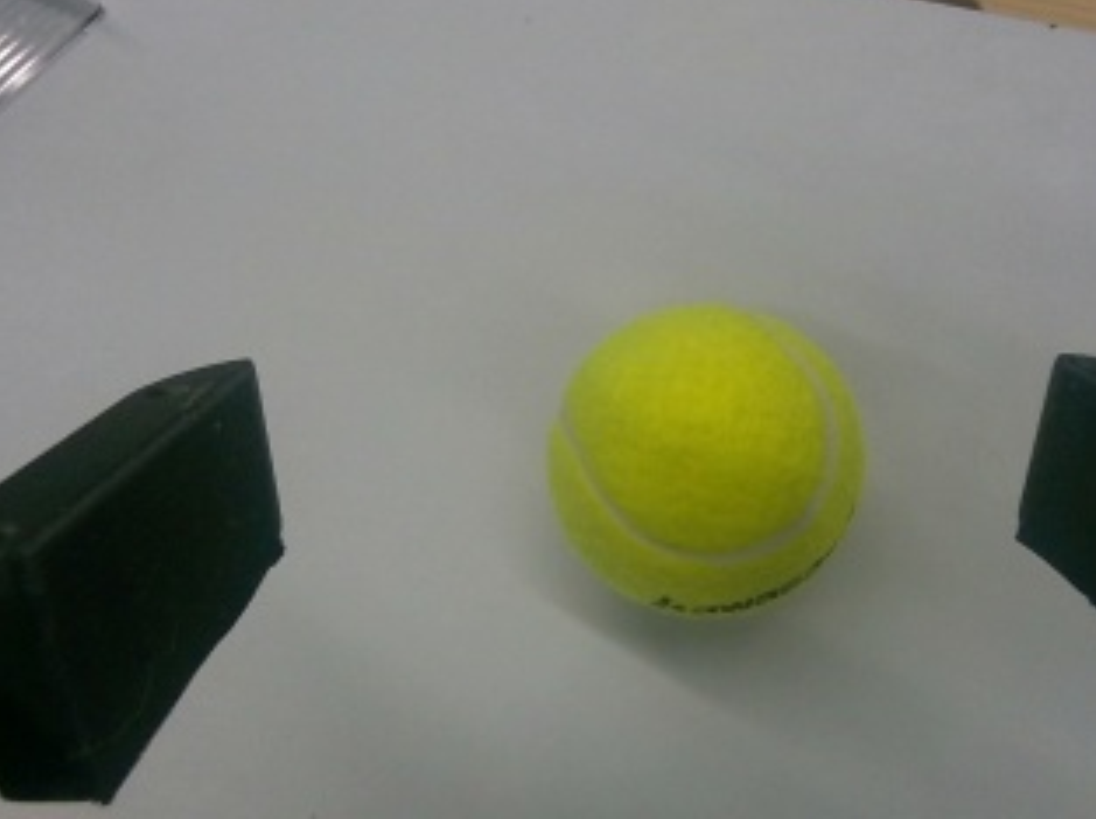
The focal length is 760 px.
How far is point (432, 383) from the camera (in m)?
0.228
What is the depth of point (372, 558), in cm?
20.6
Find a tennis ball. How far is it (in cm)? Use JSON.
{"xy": [705, 439], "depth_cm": 13.4}
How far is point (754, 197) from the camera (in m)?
0.236
